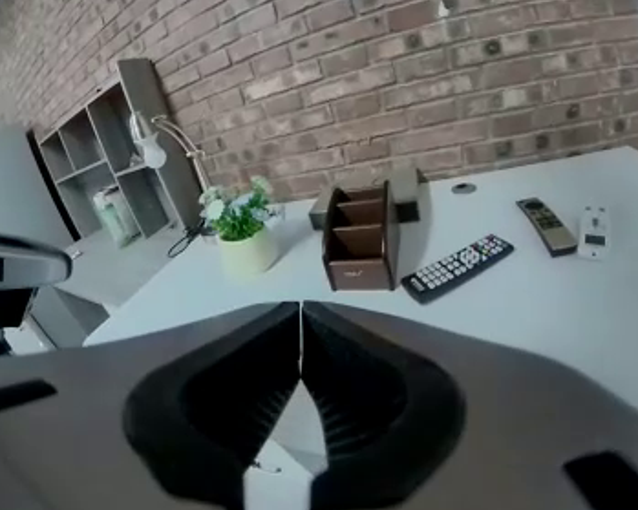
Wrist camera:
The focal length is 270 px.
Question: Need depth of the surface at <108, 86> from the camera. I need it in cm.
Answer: 60.7 cm

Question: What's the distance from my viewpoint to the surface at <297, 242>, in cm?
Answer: 63.8 cm

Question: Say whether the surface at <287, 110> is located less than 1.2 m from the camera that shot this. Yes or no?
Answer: Yes

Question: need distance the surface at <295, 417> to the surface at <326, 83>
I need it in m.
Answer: 0.669 m

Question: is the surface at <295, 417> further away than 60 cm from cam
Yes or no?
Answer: No

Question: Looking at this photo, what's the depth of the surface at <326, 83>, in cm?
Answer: 59.1 cm

